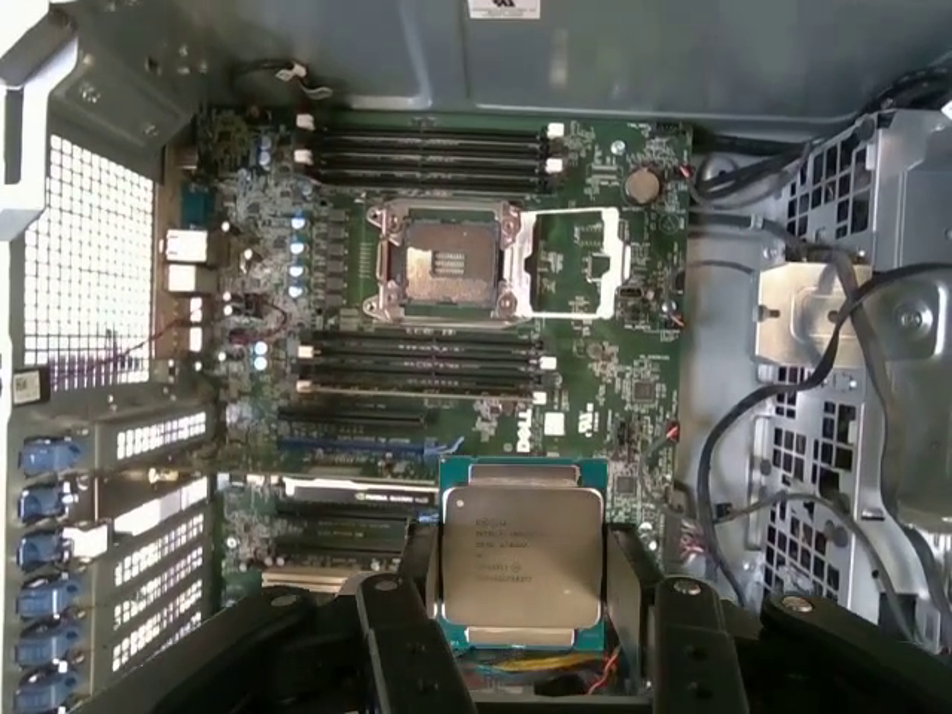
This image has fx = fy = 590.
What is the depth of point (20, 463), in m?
0.237
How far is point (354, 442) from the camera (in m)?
0.363
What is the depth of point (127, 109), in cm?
27.1
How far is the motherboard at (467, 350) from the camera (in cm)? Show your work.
Physical span ≈ 28.7 cm
Endpoints: (211, 345), (677, 355)
Span in pixels = √((677 − 211)² + (355 − 345)²) = 466 px
Depth = focal length × physical span ÷ span in pixels = 590 × 28.7 ÷ 466 = 36.3 cm
